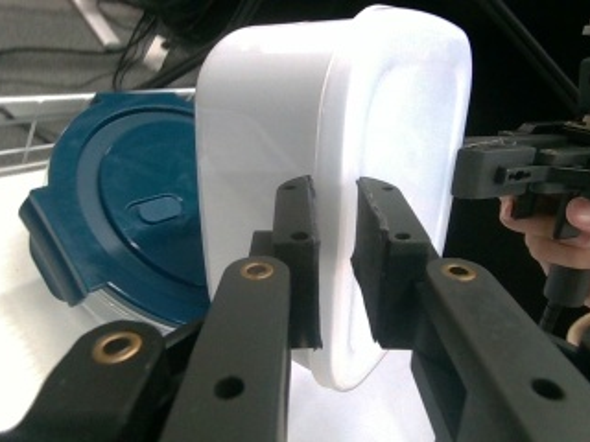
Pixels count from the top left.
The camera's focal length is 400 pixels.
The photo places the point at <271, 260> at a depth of 7.9 cm.
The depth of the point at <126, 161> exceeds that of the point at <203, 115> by 4.7 cm.
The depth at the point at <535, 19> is 93.7 cm.
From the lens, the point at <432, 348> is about 7.6 cm away.
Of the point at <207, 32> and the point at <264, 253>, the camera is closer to the point at <264, 253>.
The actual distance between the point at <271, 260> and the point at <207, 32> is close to 183.9 cm.
